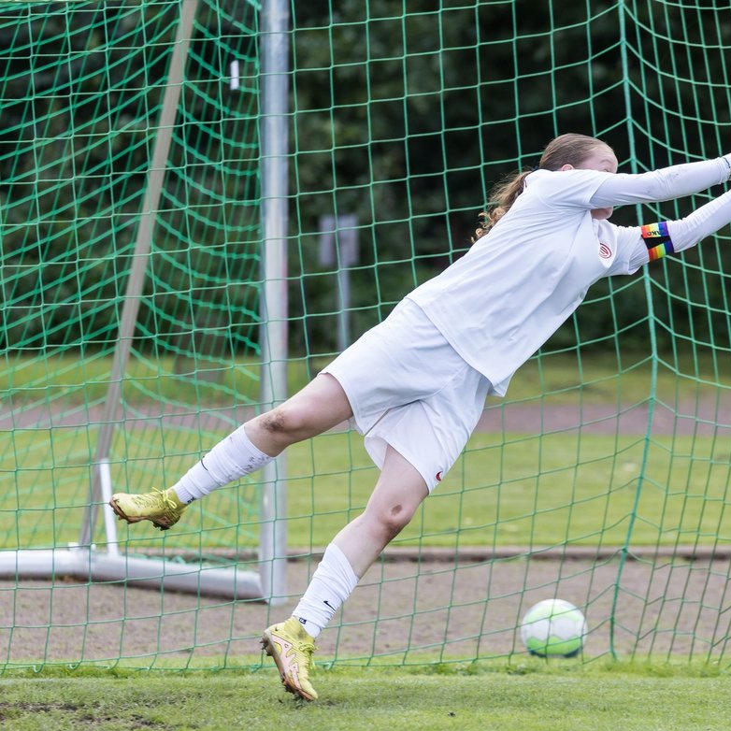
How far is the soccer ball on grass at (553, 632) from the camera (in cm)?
1207.8
